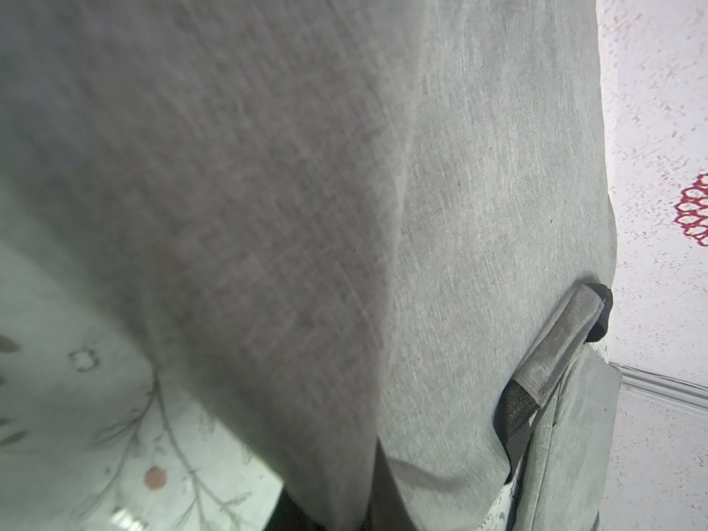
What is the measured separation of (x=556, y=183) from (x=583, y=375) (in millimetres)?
241

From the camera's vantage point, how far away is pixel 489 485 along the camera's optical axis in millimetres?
213

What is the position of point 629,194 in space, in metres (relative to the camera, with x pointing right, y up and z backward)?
(0.433, 0.104, -0.474)

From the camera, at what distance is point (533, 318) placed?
23.7 centimetres

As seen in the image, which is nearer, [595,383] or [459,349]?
[459,349]

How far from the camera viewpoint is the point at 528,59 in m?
0.179

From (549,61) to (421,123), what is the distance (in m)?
0.145

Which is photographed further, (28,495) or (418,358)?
(418,358)

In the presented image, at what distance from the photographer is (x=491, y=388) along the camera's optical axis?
199mm

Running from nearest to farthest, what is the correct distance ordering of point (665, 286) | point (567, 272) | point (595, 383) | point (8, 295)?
point (8, 295)
point (567, 272)
point (595, 383)
point (665, 286)

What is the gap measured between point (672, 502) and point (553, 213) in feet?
2.450

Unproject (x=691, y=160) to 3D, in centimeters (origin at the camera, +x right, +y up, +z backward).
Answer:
(45.2, 13.1, -40.5)

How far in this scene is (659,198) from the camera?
45.6 cm

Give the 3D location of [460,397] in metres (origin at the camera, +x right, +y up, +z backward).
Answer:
(0.060, -0.069, -0.169)

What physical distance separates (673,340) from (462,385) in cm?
74.9

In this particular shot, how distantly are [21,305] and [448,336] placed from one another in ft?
0.514

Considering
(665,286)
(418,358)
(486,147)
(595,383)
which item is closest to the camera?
(418,358)

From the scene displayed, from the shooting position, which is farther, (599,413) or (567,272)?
(599,413)

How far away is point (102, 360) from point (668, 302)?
82.0 centimetres

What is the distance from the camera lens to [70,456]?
0.261 feet

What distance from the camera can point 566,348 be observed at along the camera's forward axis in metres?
0.257

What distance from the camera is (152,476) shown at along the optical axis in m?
0.093

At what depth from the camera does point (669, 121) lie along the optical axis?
388 mm
